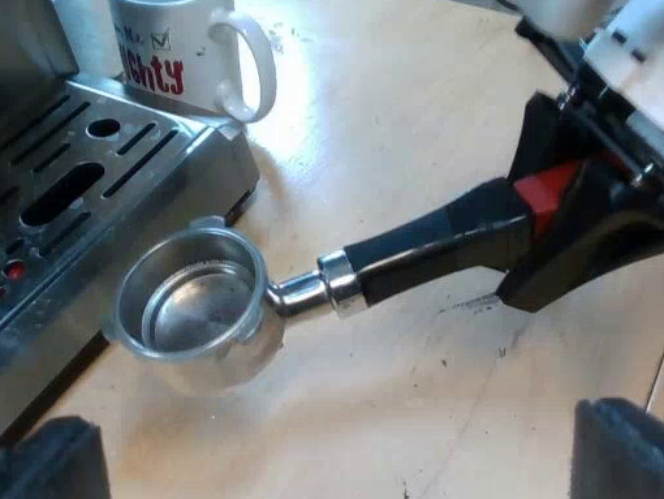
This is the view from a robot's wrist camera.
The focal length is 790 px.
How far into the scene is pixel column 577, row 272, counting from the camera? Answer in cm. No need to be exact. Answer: ~31 centimetres
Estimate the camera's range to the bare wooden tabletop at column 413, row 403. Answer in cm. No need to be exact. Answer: ~39 centimetres
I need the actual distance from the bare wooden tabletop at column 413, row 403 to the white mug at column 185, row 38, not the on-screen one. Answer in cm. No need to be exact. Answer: ~27 centimetres
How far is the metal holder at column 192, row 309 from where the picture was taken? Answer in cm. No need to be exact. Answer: ~32 centimetres
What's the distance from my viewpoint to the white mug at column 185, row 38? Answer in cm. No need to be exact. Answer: ~51 centimetres
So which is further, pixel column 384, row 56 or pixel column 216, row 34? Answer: pixel column 384, row 56
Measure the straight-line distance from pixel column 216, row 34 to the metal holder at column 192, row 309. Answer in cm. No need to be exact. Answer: ~25 centimetres
